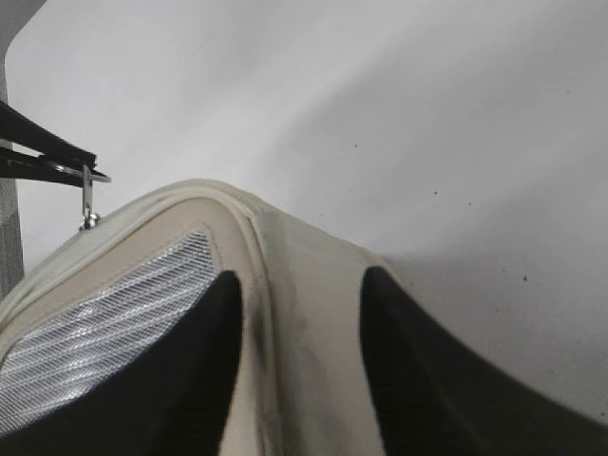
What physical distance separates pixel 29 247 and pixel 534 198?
0.420m

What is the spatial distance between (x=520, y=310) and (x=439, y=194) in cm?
6.4

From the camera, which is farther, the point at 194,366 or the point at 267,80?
the point at 267,80

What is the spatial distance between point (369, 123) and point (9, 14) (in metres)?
0.548

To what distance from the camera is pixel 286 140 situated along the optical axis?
29.3 cm

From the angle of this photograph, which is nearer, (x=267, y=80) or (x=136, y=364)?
(x=136, y=364)

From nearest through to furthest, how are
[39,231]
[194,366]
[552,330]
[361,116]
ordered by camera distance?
1. [194,366]
2. [552,330]
3. [361,116]
4. [39,231]

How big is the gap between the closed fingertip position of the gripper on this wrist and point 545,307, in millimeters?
123

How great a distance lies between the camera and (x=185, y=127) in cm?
35.1

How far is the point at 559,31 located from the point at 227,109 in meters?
0.207

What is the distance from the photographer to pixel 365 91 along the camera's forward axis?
26.9cm

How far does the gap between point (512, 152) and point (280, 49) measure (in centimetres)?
17.2

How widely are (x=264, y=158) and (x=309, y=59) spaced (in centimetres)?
7.0

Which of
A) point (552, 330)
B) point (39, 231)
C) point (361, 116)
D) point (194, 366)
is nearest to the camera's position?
point (194, 366)

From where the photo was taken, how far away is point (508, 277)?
0.665 feet

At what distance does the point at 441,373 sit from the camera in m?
0.074

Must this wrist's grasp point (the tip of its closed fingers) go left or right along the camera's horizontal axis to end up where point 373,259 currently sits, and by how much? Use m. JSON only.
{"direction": "right", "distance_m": 0.035}

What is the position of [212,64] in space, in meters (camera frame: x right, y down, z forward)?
(-0.071, -0.111, 0.354)

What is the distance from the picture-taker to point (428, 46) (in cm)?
25.4

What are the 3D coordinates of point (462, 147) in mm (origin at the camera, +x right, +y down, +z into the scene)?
(76, -31, 229)

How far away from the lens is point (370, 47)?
0.903 ft

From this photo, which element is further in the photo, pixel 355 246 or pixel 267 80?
pixel 267 80

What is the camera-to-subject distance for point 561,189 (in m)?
0.200

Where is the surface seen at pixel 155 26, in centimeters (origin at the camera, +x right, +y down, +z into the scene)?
(-13.2, -16.2, 41.1)

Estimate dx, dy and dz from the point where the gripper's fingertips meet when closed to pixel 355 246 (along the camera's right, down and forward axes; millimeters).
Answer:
(27, -7, 123)

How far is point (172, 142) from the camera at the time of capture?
0.355 metres

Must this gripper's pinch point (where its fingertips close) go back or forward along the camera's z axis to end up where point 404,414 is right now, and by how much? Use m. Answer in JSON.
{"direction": "back", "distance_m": 0.039}
